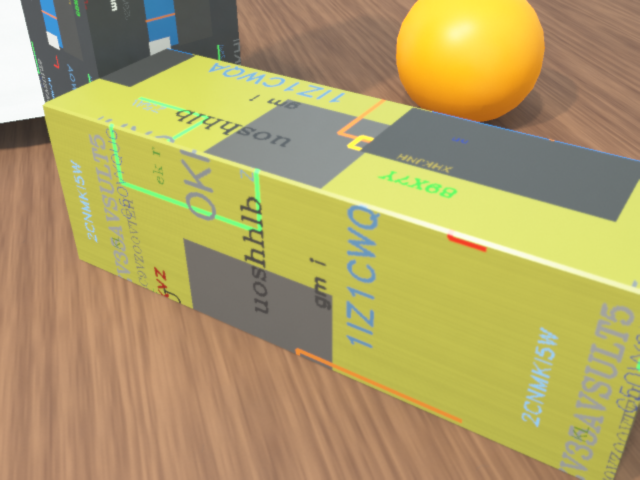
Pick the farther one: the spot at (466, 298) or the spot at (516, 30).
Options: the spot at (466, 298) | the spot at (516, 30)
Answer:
the spot at (516, 30)
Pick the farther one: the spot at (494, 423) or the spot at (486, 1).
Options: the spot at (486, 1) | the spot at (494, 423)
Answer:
the spot at (486, 1)
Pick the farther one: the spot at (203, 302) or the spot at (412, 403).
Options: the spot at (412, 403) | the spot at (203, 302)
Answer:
the spot at (203, 302)
